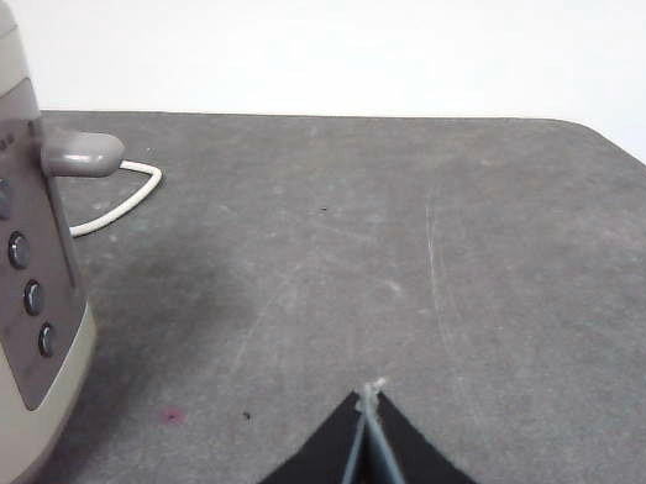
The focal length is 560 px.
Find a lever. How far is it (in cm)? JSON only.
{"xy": [83, 153], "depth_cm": 22.4}
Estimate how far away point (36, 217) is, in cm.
22.2
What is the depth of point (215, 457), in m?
0.263
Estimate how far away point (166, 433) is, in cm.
27.4
